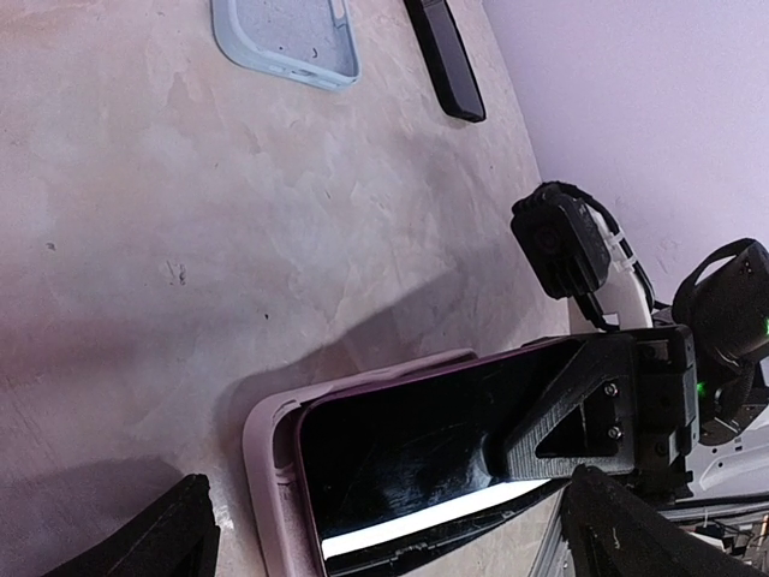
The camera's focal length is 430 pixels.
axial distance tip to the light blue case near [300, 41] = 126 mm
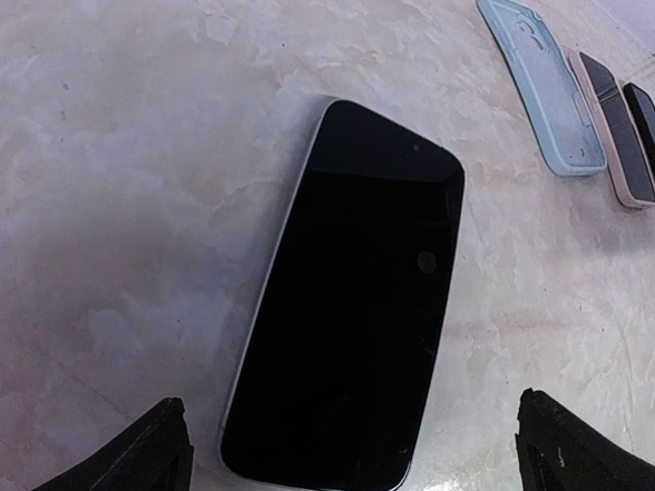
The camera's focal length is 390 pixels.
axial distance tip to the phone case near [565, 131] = 189 mm
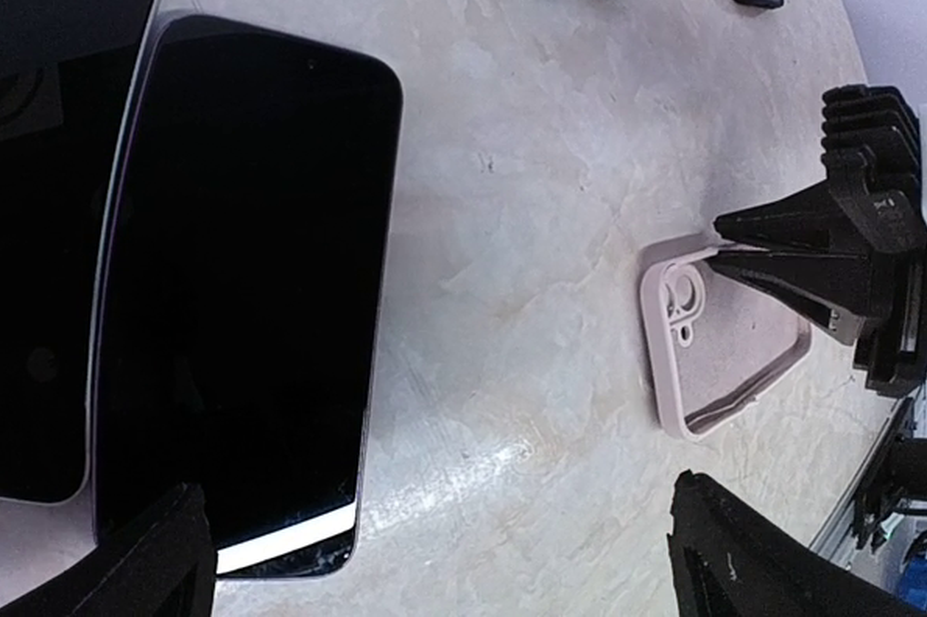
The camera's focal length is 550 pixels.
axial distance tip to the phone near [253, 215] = 59 mm
